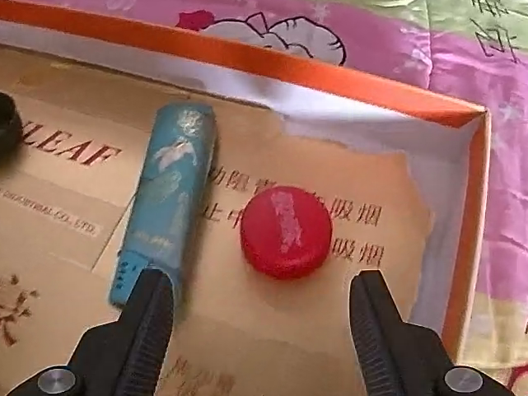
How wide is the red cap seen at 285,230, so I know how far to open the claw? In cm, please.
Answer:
3.0 centimeters
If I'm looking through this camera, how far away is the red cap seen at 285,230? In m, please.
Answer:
0.159 meters
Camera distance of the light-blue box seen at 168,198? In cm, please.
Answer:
16.4 centimeters
